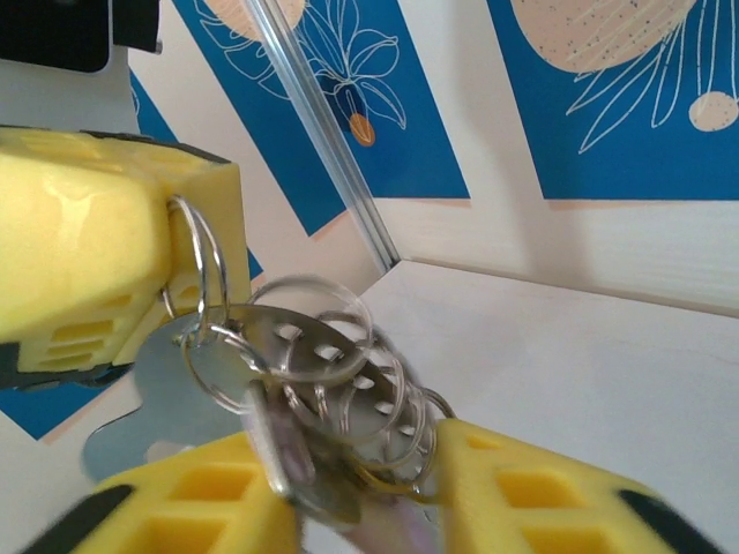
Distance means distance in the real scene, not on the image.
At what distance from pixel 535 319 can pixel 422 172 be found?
290 mm

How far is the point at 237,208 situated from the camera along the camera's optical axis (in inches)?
3.81

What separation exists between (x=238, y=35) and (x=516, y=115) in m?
0.475

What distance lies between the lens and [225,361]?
0.076m

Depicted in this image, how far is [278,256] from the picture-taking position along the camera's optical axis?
822mm

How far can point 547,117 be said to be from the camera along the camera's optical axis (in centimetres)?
50.5

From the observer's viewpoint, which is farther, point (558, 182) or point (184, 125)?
point (184, 125)

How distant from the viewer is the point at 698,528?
0.334 metres

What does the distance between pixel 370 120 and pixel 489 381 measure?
0.451 m

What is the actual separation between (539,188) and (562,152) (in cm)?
6.2

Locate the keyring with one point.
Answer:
(323, 346)

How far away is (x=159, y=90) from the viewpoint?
0.674 metres

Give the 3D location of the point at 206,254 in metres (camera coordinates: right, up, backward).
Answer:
(-0.026, 0.004, -0.073)

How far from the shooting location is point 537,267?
660 millimetres

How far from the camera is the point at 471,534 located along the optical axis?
0.060 meters

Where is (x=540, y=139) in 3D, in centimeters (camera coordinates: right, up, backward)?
(20.3, 16.1, -52.8)

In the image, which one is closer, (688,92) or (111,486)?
(111,486)

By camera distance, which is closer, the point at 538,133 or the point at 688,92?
the point at 688,92

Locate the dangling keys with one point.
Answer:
[156, 387]
